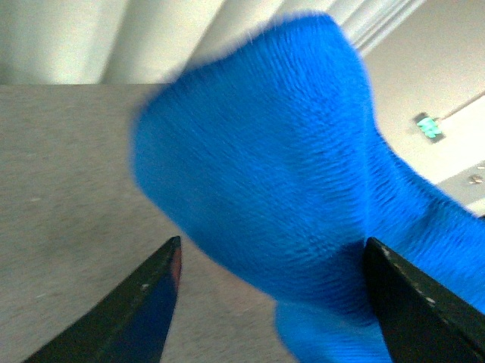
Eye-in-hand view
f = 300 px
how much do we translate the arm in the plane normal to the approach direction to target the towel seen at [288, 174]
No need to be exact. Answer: 5 mm right, 26 mm up.
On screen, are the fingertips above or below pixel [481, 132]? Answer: Below.
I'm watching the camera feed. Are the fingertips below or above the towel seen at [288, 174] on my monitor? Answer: Below.
